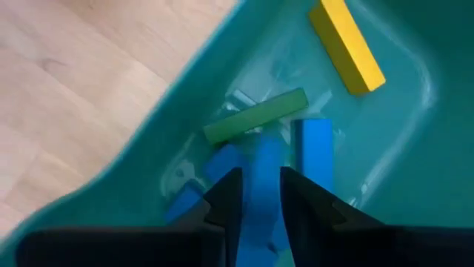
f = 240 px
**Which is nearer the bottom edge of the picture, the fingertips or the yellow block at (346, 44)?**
the fingertips

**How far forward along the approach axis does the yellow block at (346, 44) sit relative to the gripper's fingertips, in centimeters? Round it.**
around 9 centimeters

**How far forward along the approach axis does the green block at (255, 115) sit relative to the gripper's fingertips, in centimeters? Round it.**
around 7 centimeters

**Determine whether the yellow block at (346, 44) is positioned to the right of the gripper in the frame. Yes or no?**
yes

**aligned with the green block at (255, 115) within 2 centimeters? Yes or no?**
yes

